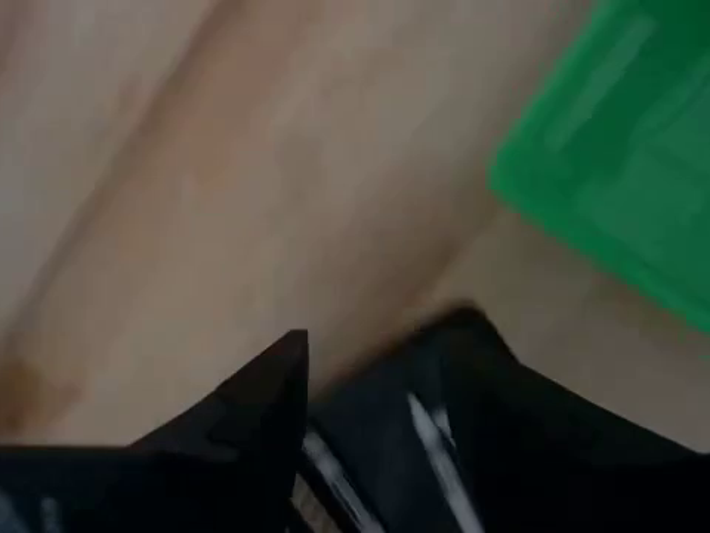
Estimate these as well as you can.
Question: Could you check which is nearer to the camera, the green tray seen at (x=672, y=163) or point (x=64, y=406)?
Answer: The green tray seen at (x=672, y=163) is nearer.

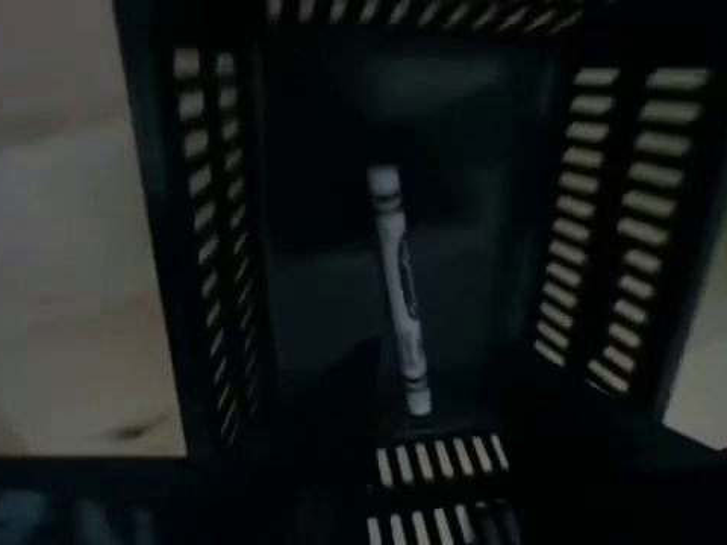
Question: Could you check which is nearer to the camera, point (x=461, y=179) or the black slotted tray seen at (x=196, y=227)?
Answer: The black slotted tray seen at (x=196, y=227) is nearer.

